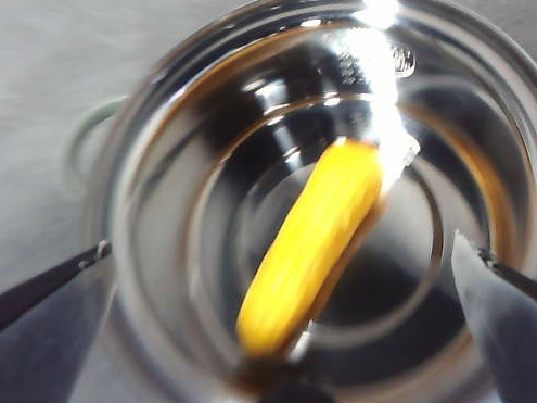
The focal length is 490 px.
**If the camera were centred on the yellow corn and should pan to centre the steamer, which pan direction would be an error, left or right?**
Right.

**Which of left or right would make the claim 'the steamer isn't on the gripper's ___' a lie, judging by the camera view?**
Left.

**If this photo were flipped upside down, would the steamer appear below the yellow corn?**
Yes.

